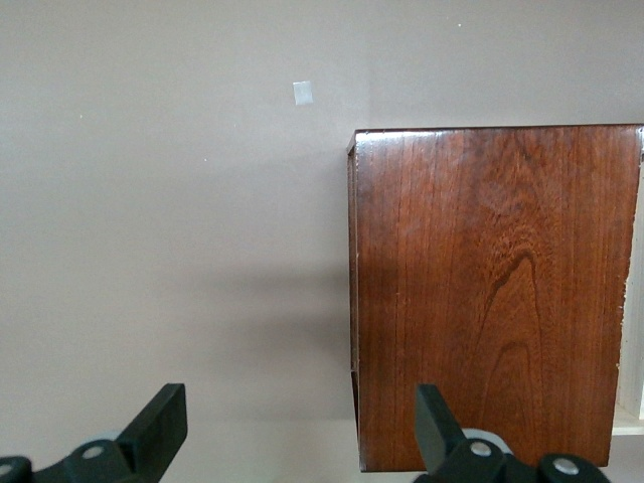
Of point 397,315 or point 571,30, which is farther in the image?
point 571,30

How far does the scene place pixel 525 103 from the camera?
1.761ft

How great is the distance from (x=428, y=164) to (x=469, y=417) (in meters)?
0.253

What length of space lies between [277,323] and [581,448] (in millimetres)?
399

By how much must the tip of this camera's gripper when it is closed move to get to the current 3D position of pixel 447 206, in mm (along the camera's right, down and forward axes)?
(121, -98, 189)

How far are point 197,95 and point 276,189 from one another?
169mm

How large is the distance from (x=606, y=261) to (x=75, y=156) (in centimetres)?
66.5

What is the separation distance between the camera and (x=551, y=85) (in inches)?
20.95

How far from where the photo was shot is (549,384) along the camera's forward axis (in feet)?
1.253

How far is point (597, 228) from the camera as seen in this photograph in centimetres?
35.6

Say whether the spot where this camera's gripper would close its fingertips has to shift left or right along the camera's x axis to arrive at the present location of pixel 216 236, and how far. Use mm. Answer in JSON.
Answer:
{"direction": "left", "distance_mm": 149}

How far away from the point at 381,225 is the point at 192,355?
1.330 ft

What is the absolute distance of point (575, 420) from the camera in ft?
1.274

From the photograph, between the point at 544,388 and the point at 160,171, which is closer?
the point at 544,388

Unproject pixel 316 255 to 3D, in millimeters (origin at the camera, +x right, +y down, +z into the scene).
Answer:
(-13, 14, 576)

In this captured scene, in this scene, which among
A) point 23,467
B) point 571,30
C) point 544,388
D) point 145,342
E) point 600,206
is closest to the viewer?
point 23,467

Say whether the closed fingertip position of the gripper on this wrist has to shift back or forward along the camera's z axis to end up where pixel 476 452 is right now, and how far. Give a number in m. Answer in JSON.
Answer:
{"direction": "back", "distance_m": 0.063}

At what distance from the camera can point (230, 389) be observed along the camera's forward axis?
24.18 inches

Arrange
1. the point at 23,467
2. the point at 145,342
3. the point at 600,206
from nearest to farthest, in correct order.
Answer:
the point at 23,467
the point at 600,206
the point at 145,342

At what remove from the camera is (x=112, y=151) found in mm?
553

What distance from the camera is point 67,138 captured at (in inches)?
21.67

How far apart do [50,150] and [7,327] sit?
286mm

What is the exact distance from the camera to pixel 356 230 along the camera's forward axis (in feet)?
1.189

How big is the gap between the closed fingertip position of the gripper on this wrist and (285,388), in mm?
481

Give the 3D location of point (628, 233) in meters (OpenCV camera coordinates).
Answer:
(0.280, -0.011, 0.357)

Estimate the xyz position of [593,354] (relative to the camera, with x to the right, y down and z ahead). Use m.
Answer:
(0.261, 0.106, 0.377)

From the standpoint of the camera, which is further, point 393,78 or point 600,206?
point 393,78
